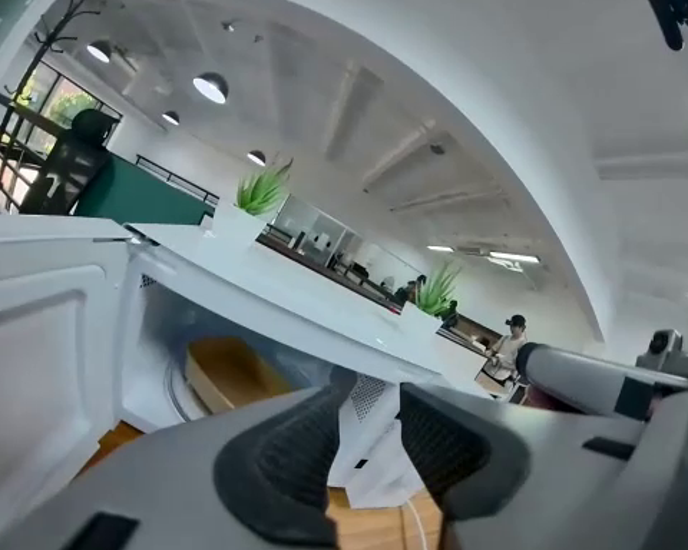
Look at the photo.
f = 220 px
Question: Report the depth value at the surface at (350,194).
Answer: 5.64 meters

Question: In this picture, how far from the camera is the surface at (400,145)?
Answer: 3.40 meters

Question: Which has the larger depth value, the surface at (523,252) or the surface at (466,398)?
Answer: the surface at (523,252)

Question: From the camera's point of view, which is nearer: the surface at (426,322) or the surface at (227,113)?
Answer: the surface at (426,322)

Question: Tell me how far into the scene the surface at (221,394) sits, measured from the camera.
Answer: 0.24 meters

